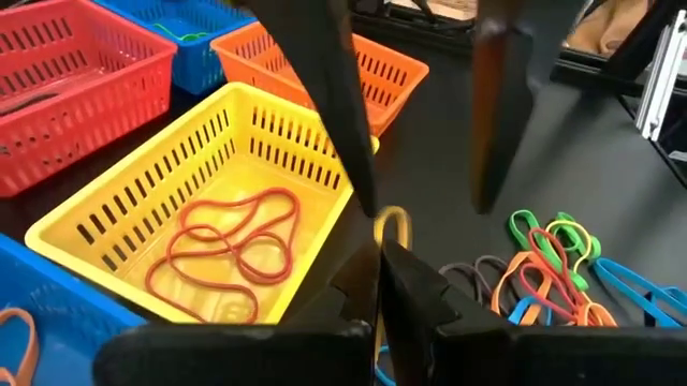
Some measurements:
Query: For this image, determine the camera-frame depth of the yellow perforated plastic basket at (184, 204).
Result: It's roughly 22.8 centimeters from the lens.
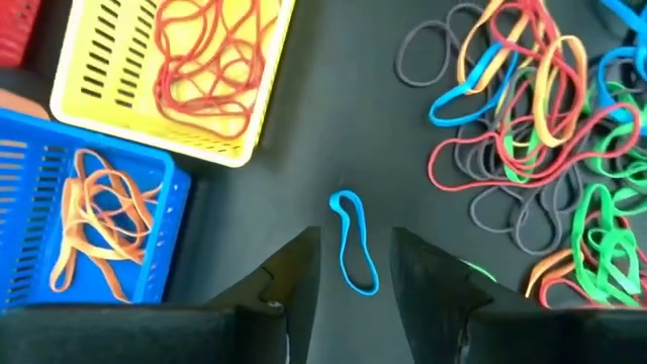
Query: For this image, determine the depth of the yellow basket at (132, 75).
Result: It's roughly 22.0 centimeters from the lens.
